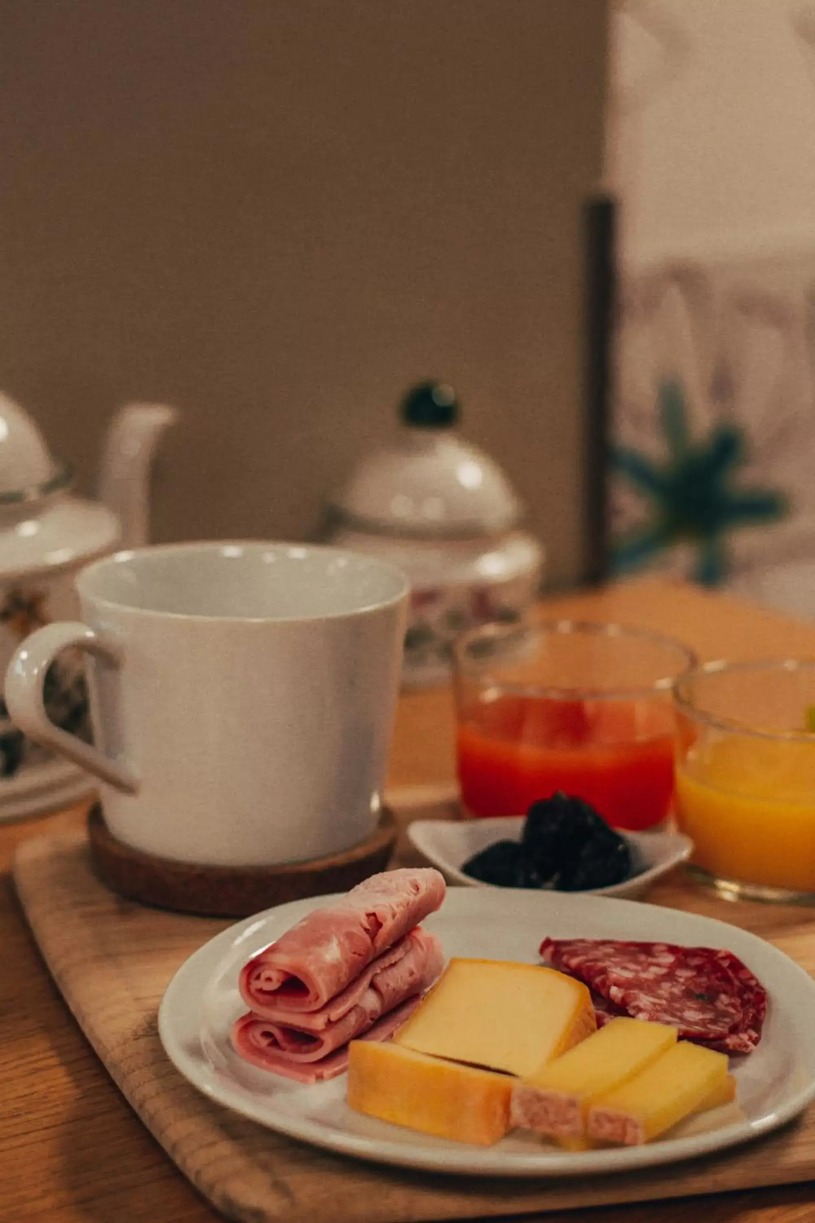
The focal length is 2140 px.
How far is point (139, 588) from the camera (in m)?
0.696
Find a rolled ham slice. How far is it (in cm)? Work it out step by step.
Location: (352, 1024)
Opposite edges: (247, 1060), (442, 958)
Size in pixels = sqrt((442 - 247)^2 + (1060 - 958)^2) = 220 px
True size ≈ 5.9 cm
Depth = focal length * true size / size in pixels = 2140 * 5.9 / 220 = 57.4 cm
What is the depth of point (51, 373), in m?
0.839
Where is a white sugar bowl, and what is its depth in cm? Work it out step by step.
Location: (440, 530)
Opposite edges: (404, 400), (447, 676)
Size in pixels = sqrt((447 - 404)^2 + (676 - 400)^2) = 279 px
True size ≈ 11.5 cm
Depth = focal length * true size / size in pixels = 2140 * 11.5 / 279 = 88.2 cm
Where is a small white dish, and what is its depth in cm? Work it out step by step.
Location: (484, 833)
Opposite edges: (410, 840), (684, 860)
Size in pixels = sqrt((684 - 410)^2 + (860 - 840)^2) = 275 px
True size ≈ 8.7 cm
Depth = focal length * true size / size in pixels = 2140 * 8.7 / 275 = 67.7 cm
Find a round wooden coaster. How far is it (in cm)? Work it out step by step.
Location: (230, 879)
Opposite edges: (98, 875), (386, 865)
Size in pixels = sqrt((386 - 98)^2 + (875 - 865)^2) = 288 px
True size ≈ 8.8 cm
Depth = focal length * true size / size in pixels = 2140 * 8.8 / 288 = 65.4 cm
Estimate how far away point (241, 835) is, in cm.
64.8
